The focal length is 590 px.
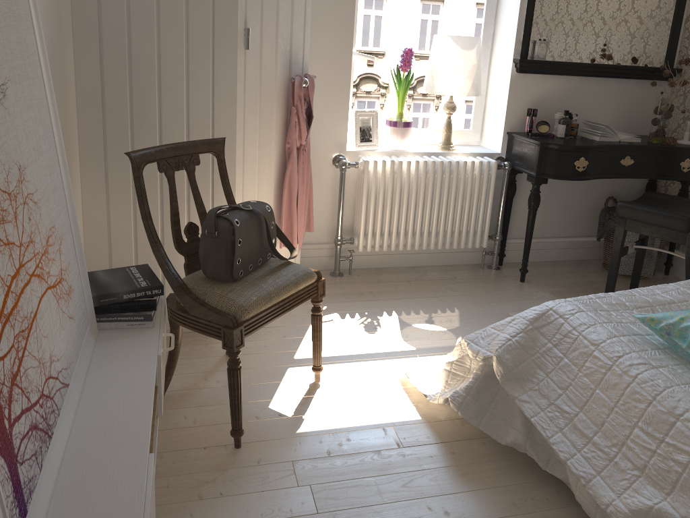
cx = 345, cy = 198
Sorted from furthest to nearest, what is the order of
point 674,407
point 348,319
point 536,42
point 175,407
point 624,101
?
point 624,101
point 536,42
point 348,319
point 175,407
point 674,407

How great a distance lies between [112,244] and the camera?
246 centimetres

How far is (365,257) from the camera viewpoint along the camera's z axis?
11.4 ft

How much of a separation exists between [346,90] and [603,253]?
1.97 m

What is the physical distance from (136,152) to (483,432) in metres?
1.52

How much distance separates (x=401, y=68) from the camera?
3344mm

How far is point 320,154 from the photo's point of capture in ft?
10.7

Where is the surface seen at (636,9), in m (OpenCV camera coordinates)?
(1.72, -1.11, 3.50)

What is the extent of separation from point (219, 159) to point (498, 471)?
1.46 metres

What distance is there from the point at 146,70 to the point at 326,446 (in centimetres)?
154

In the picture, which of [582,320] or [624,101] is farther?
[624,101]

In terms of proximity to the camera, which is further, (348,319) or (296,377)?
(348,319)

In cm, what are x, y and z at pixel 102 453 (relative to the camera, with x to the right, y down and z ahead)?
(-49, 52, 120)

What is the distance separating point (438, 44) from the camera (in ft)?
10.8

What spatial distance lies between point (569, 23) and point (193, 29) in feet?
7.24

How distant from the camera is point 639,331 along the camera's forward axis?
176 centimetres

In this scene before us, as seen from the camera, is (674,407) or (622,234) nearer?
(674,407)

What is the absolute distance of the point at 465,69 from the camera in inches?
129

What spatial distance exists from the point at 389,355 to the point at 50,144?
5.36 ft

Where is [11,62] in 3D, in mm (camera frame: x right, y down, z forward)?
(-668, -274, 1192)

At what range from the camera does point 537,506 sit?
1741 mm

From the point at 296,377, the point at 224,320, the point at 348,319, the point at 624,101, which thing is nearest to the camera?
the point at 224,320

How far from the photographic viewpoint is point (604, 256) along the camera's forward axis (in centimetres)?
374
